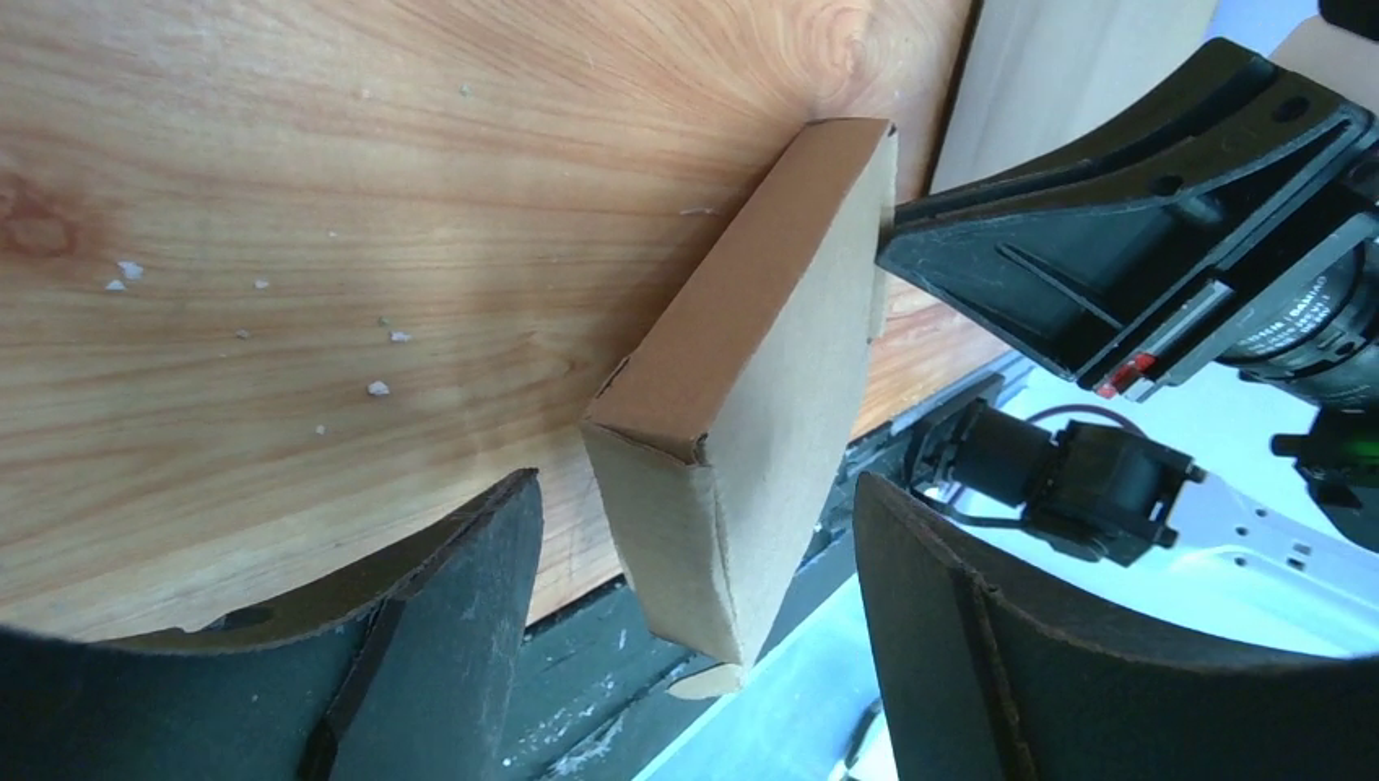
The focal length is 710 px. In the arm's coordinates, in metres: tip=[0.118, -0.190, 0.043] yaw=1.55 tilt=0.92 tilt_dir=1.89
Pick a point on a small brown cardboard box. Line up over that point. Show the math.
Small brown cardboard box: pixel (721, 415)
Going straight down, the gripper lands at: (695, 479)
Gap right in the image ≈ -0.007 m (as if seen from straight overhead; perspective puts the point's pixel right of the landing spot)
Gap up in the image ≈ 0.026 m
Image right, in the arm's axes = (cos(yaw), sin(yaw)) = (cos(1.55), sin(1.55)) = (0.021, 1.000)
Image up, in the arm's axes = (-sin(yaw), cos(yaw)) = (-1.000, 0.021)
Move = gap right · image right + gap up · image up = -0.007 · (0.021, 1.000) + 0.026 · (-1.000, 0.021) = (-0.026, -0.006) m
New position = tip + move = (0.118, -0.190) + (-0.026, -0.006) = (0.092, -0.196) m
Length of the move = √((-0.026)² + (-0.006)²) = 0.027 m
Lined up before moving (within 0.02 m)? 0.027 ≥ 0.02, so no
